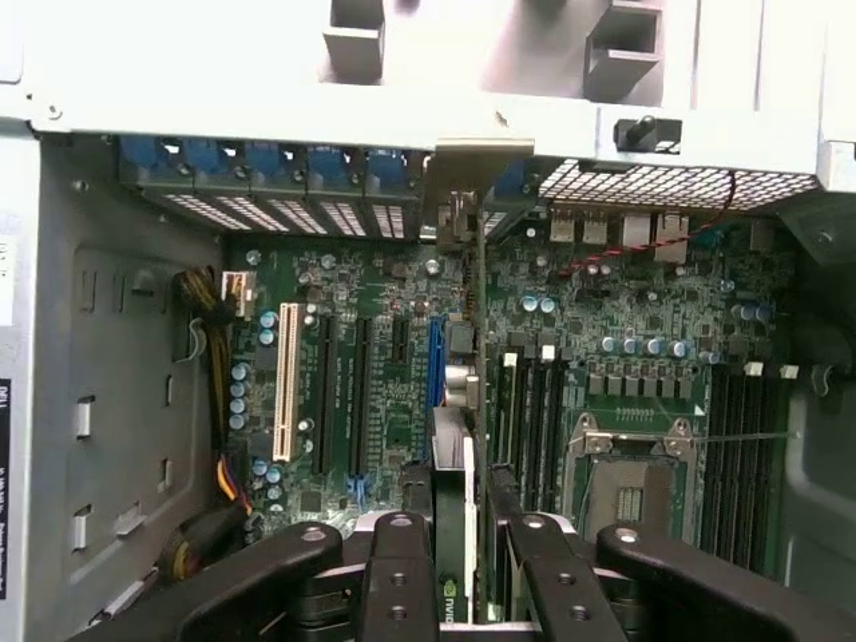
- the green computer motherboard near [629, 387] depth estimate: 293 mm
